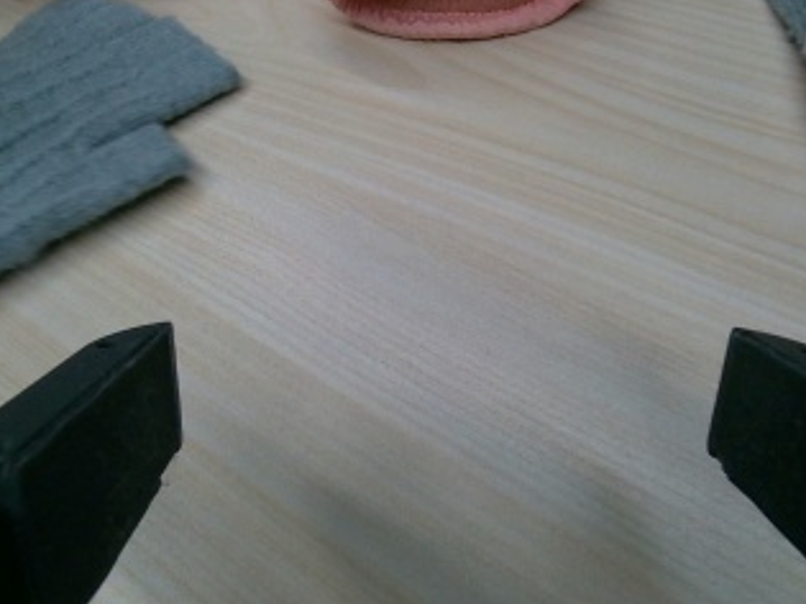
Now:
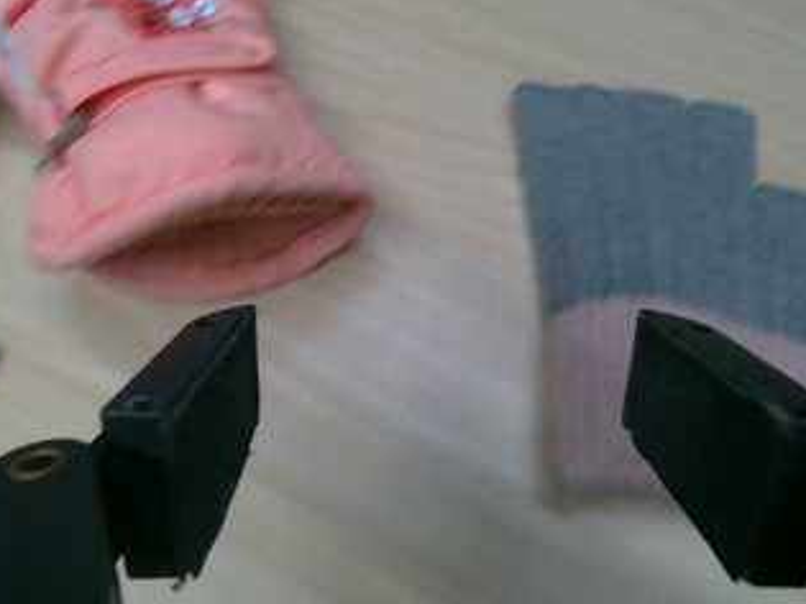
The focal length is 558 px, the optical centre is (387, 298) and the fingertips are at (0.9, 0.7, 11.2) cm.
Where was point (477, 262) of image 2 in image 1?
[715, 13]
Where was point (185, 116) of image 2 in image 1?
out of view
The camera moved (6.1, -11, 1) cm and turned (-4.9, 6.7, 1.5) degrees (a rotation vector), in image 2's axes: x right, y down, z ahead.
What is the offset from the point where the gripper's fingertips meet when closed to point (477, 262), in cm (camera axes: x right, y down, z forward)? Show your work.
In image 1: (715, 13)
Lens distortion: small
With the camera's turn undone = (715, 13) rotated by (4.9, -6.7, -1.5) degrees = (638, -38)
Shift in y = -38 - 262 = -300 px
Pixels from centre = -38 - 298 = -336 px
Depth = (focal length × move down - pixels from centre × move ahead) / shift = (558 × (-11) - (-336) × 1) / (-300) = (-6138 - (-336)) / (-300) = -5802 / (-300) = 19.3 cm
Right of the camera = (x - centre x) × depth / focal length = (477 - 387) × 19.3 / 558 = 3.1 cm
Down from the camera = (y - centre y) × depth / focal length = (262 - 298) × 19.3 / 558 = -1.2 cm
Offset = (right, down, depth) - fingertips = (3.1, -1.2, 19.3) - (0.9, 0.7, 11.2) = (2.2, -1.9, 8.1) cm
Is that point where the fingertips would close? no
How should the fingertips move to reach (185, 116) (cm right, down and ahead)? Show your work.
In image 1: out of view, so can't triangulate
Estimated depth ≈ 15.6 cm
Right of the camera = (x - centre x) × depth / focal length = (185 - 387) × 15.6 / 558 = -5.6 cm
Down from the camera = (y - centre y) × depth / focal length = (116 - 298) × 15.6 / 558 = -5.1 cm
Offset = (right, down, depth) - fingertips = (-5.6, -5.1, 15.6) - (0.9, 0.7, 11.2) = (-6.5, -5.8, 4.4) cm
Is that point where the fingertips would close? no
